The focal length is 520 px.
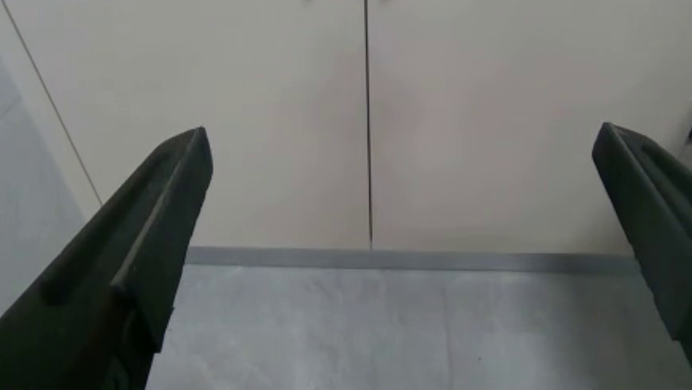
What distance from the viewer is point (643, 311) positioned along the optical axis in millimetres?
858

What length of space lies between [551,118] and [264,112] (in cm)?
36.5

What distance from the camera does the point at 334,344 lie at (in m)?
0.860

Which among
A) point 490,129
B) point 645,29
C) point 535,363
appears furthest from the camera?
point 535,363

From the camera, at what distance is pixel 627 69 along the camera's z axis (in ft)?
1.910

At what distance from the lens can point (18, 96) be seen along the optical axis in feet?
2.185

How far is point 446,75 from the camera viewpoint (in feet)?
2.000

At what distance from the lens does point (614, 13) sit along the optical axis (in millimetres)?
538

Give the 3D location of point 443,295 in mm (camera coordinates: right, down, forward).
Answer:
(172, 175, 913)

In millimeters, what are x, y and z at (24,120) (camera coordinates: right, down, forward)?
(-417, -98, 681)

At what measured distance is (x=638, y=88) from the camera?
0.599 metres

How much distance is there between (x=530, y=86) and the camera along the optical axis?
61.0 cm

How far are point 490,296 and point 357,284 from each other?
0.775 ft

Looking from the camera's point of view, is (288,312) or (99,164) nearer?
(99,164)

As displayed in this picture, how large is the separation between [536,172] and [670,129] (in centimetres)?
17.3

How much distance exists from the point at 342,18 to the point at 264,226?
37.3 cm

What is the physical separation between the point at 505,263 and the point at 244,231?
0.461 m

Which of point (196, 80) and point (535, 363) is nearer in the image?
point (196, 80)

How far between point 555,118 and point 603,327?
0.407m

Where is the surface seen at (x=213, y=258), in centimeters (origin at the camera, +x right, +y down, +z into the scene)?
(-24.1, 11.6, 97.0)

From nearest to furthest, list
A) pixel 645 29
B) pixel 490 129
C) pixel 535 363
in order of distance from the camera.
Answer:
1. pixel 645 29
2. pixel 490 129
3. pixel 535 363

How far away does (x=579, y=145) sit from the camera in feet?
2.182
